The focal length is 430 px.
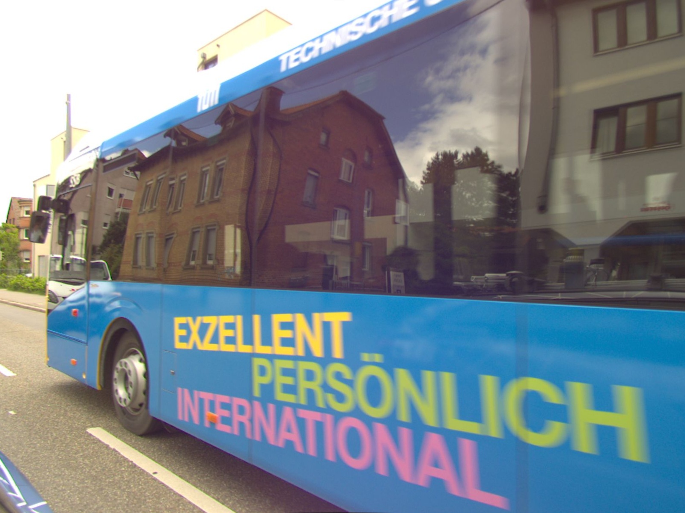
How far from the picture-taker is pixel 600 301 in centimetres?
350

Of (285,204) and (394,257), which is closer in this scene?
(394,257)

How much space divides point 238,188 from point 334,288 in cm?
190

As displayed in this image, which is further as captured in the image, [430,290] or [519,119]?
[430,290]

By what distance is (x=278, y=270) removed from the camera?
3.42m

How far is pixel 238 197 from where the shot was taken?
3230 millimetres

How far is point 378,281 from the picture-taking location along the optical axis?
4.06m

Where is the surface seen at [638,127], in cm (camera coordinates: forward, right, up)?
(219, 151, 64)

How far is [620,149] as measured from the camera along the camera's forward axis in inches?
139

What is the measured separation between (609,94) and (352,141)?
4.33 feet

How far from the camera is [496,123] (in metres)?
2.54

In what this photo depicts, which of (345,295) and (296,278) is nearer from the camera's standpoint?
(296,278)

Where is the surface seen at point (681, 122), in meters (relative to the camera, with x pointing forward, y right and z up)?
(3.10, 2.45, 0.94)

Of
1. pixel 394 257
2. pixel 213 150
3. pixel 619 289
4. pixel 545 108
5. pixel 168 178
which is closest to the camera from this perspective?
pixel 619 289

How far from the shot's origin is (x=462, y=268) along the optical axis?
411 centimetres

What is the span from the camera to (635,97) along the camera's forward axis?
6.86 ft

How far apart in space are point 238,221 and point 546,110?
76.6 inches

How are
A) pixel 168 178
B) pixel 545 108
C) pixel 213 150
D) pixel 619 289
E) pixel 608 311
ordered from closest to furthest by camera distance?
1. pixel 619 289
2. pixel 545 108
3. pixel 213 150
4. pixel 608 311
5. pixel 168 178

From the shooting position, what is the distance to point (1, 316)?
45.8ft

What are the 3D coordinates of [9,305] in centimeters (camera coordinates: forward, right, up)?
(1829, -1429, -203)

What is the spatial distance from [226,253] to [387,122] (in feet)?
5.34

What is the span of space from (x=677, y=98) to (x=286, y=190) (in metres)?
2.88

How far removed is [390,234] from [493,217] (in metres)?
0.50
